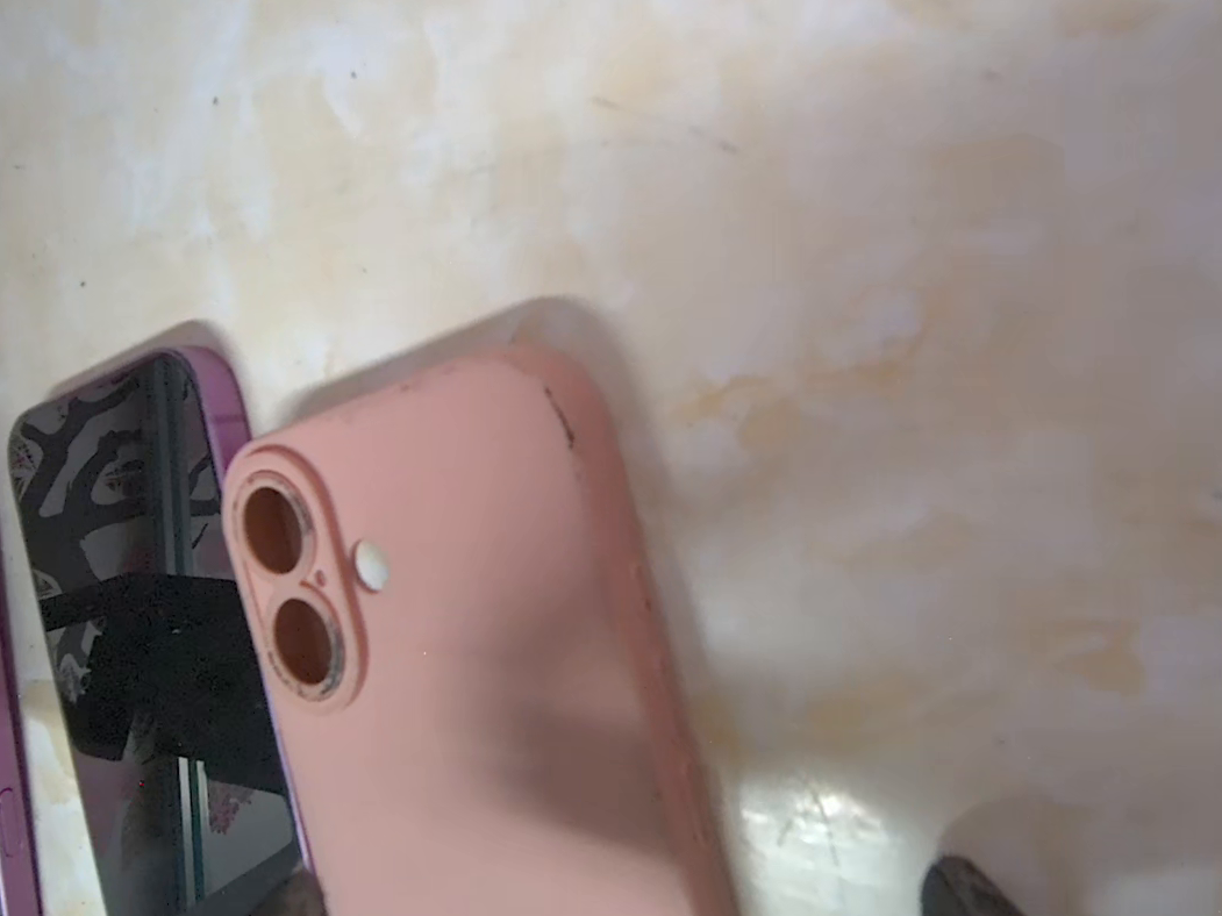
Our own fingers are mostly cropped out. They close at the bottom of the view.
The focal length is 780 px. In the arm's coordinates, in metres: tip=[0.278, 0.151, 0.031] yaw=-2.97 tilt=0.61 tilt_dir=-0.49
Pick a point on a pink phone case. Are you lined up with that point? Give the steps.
Pink phone case: pixel (506, 764)
Where the gripper would land if lowered straight down: (658, 853)
Gap right in the picture ≈ -0.024 m
Gap up in the picture ≈ 0.005 m
Picture right, in the arm's axes = (cos(yaw), sin(yaw)) = (cos(-2.97), sin(-2.97)) = (-0.985, -0.171)
Picture up, in the arm's axes = (-sin(yaw), cos(yaw)) = (0.171, -0.985)
Move = gap right · picture right + gap up · picture up = -0.024 · (-0.985, -0.171) + 0.005 · (0.171, -0.985) = (0.024, -0.001) m
Goal = tip + move = (0.278, 0.151) + (0.024, -0.001) = (0.302, 0.150) m
Distance to move = √(0.024² + (-0.001)²) = 0.024 m
Lined up (within 0.02 m)? 0.024 ≥ 0.02, so no
